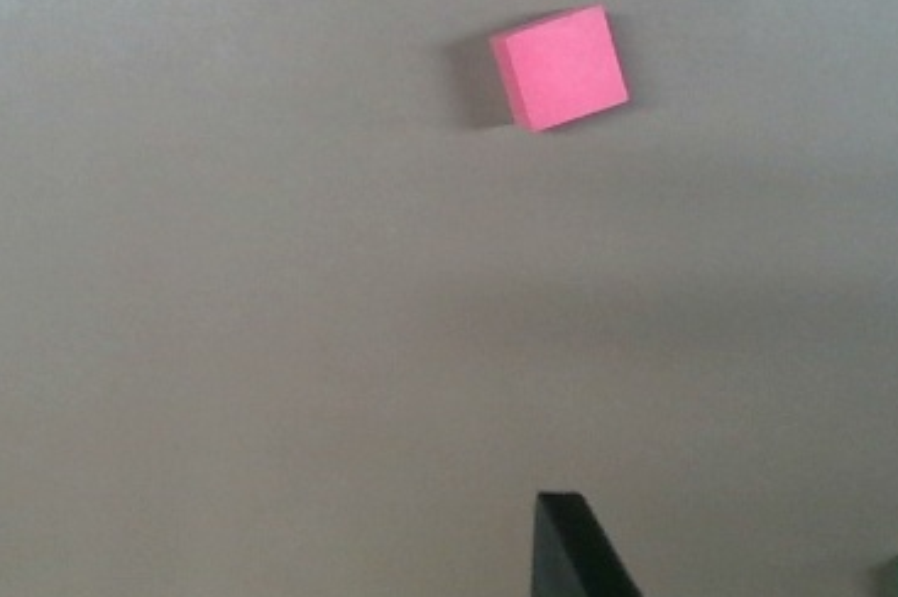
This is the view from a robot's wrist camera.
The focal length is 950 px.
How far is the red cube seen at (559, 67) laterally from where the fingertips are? right by 15.2cm
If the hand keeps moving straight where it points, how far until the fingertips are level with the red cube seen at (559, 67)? 40.1cm
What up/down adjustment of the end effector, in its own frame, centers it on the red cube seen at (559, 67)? up by 9.7cm
